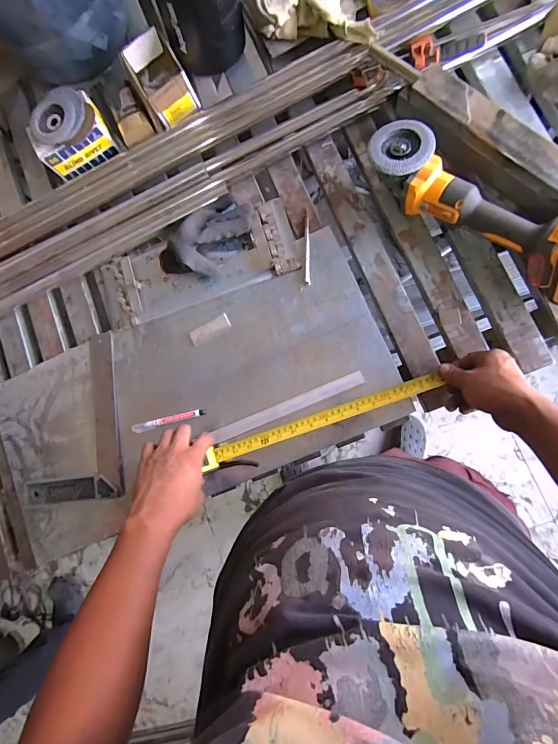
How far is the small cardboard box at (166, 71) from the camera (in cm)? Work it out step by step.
Edge pixels: (135, 38), (183, 121)
Real size across the line of sight ≈ 17.5 cm
Size in pixels = √((183 - 135)² + (121 - 38)²) = 96 px
Focal length ≈ 370 px
Depth = focal length × real size / size in pixels = 370 × 17.5 / 96 = 67.4 cm
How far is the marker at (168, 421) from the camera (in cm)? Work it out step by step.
Edge pixels: (131, 430), (205, 410)
Real size across the line of sight ≈ 13.3 cm
Size in pixels = √((205 - 131)² + (430 - 410)²) = 77 px
Depth = focal length × real size / size in pixels = 370 × 13.3 / 77 = 63.9 cm
